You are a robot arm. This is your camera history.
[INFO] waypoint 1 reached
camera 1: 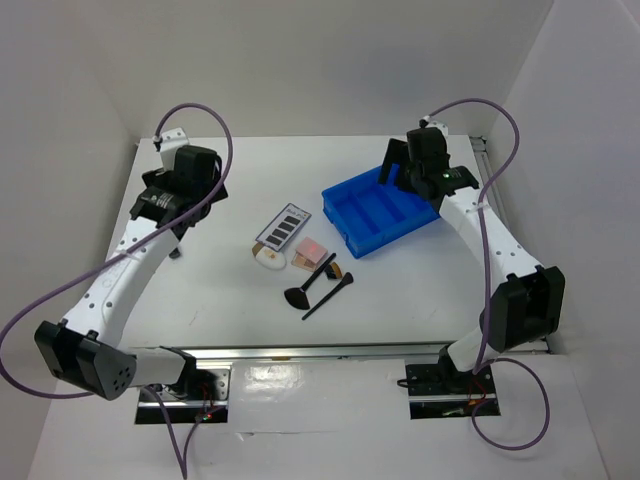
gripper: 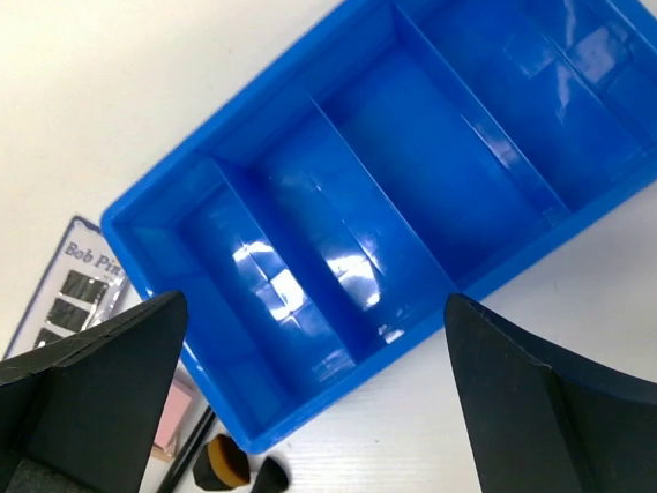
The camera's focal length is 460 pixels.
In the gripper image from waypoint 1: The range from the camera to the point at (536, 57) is 32.9 cm.
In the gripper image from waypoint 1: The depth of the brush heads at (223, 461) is 36.3 cm.
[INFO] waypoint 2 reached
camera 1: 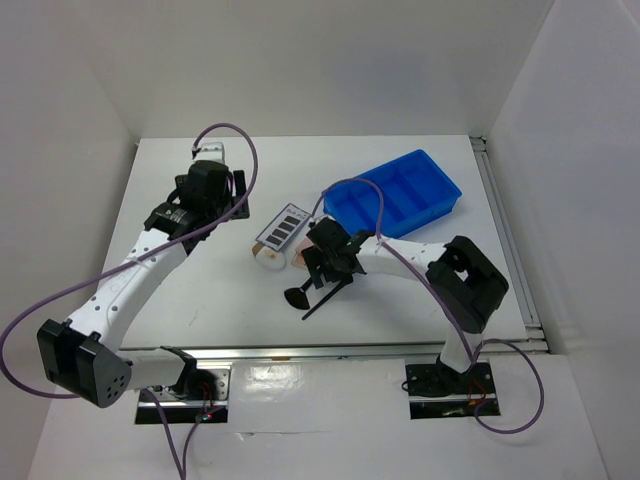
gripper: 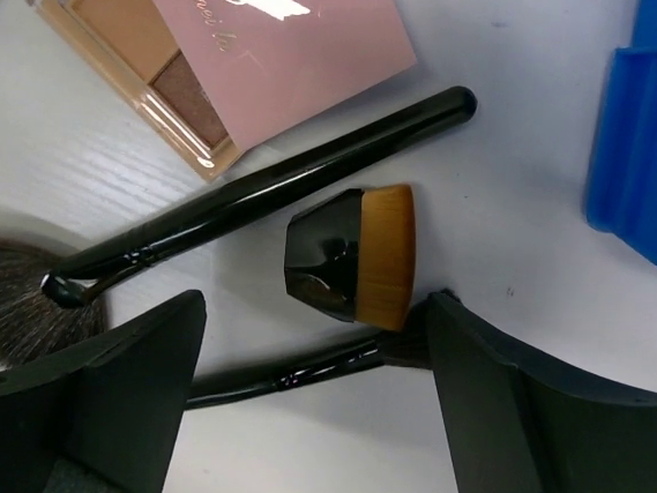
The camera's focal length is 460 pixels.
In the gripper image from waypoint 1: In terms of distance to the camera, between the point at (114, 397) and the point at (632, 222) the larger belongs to the point at (632, 222).
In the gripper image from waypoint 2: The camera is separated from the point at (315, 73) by 11.4 cm.
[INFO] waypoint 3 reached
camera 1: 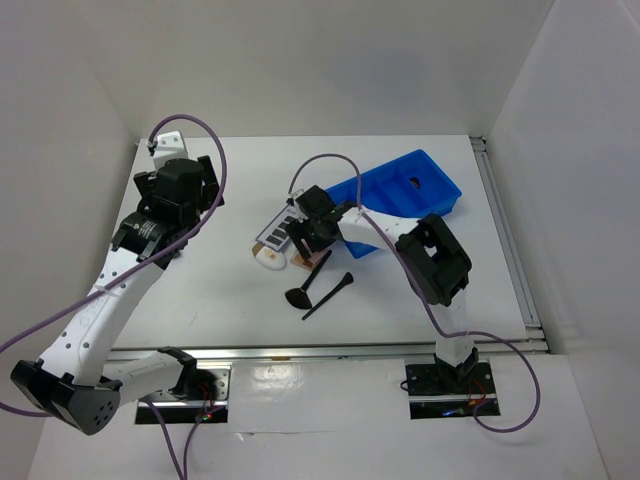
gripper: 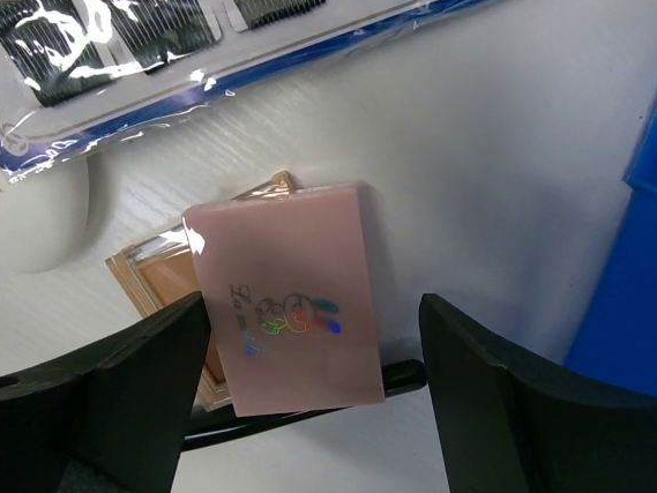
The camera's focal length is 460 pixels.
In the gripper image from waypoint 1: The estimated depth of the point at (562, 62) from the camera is 32.3 cm.
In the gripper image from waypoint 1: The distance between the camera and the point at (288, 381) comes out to 36.9 cm.
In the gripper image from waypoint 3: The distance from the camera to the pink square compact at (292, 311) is 14.1 cm.
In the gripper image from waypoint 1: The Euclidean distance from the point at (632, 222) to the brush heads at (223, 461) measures 35.8 cm.
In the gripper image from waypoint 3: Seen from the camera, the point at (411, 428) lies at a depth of 17.9 cm.
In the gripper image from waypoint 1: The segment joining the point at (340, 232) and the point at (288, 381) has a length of 12.8 cm.
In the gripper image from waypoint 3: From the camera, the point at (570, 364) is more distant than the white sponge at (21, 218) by 2.5 cm.
